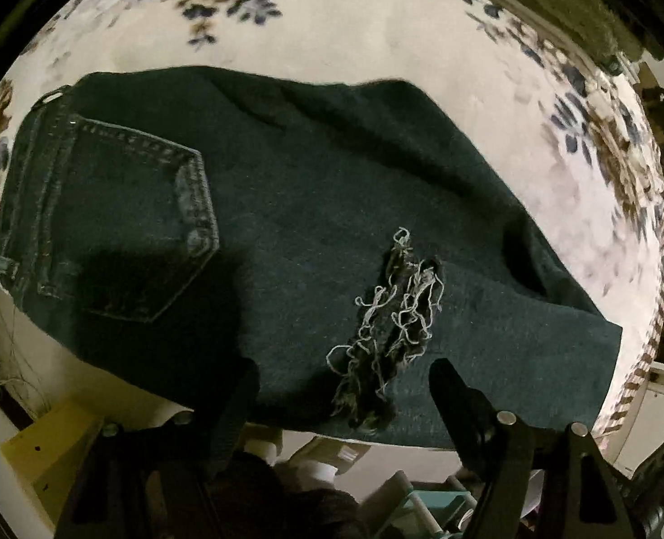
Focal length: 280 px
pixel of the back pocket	x=127, y=214
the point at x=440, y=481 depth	61.5 centimetres
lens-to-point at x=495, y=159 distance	14.1 centimetres
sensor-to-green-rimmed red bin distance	No green-rimmed red bin in this image
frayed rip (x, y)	x=385, y=322
